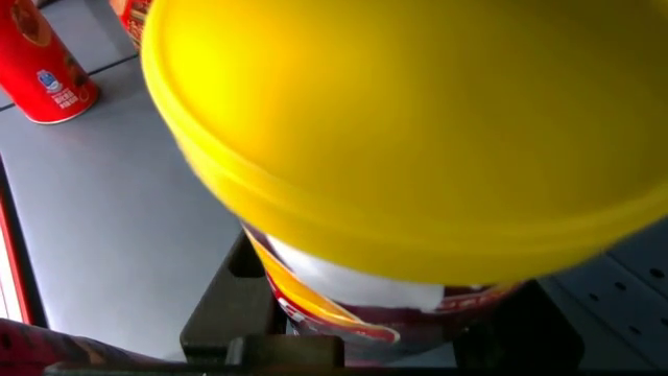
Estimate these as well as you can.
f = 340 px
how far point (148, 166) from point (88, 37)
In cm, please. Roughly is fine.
24 cm
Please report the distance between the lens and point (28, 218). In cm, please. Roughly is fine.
27 cm
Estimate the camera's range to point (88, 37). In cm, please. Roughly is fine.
41 cm
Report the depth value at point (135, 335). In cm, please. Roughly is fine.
22 cm
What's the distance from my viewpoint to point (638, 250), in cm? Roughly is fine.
18 cm
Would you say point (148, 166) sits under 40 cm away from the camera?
yes
